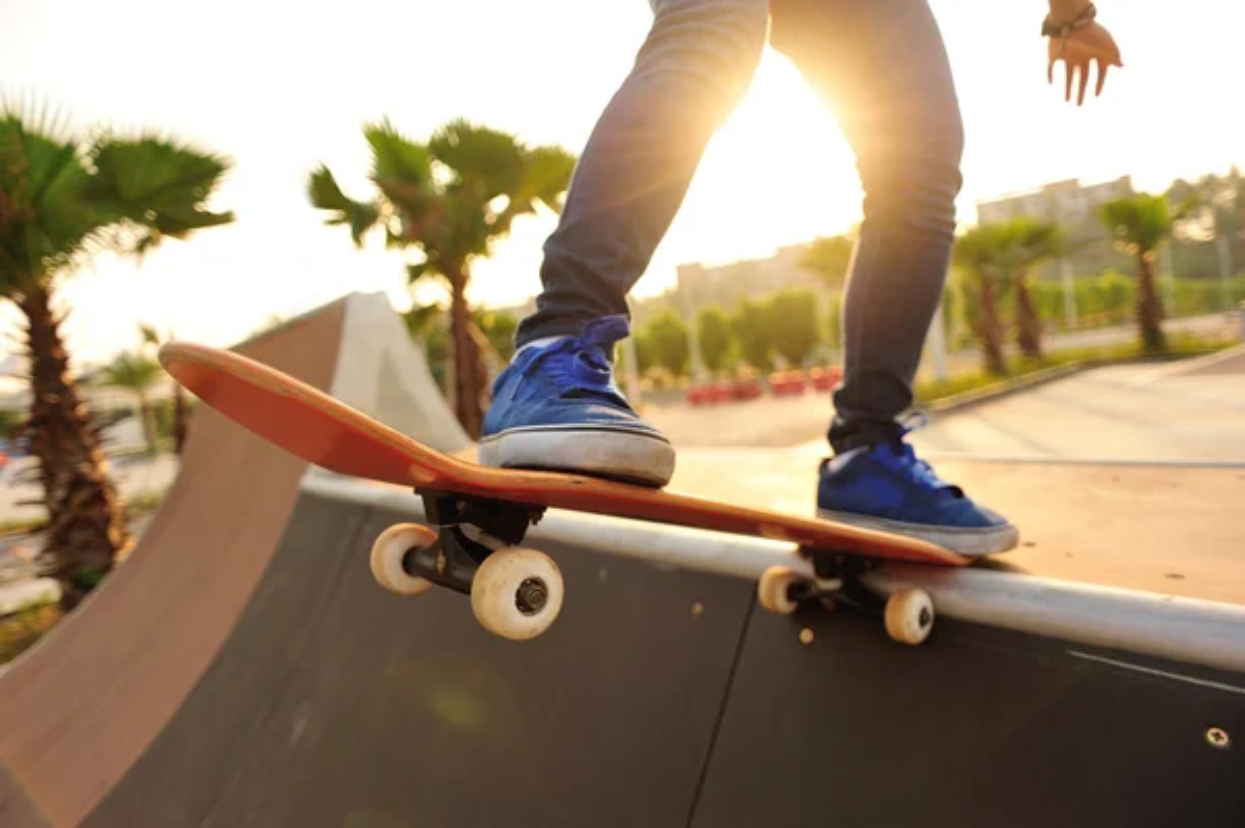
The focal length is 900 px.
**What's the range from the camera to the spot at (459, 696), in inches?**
That's 41.8 inches.

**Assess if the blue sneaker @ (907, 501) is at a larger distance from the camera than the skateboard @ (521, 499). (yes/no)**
Yes.

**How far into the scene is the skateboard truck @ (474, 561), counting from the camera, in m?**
It's roughly 0.792 meters from the lens.

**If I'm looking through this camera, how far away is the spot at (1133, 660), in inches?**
Depth: 29.3 inches.

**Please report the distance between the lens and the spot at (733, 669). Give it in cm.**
92.8 centimeters from the camera.

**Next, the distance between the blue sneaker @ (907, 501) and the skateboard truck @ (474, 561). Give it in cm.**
About 45.1 centimeters.

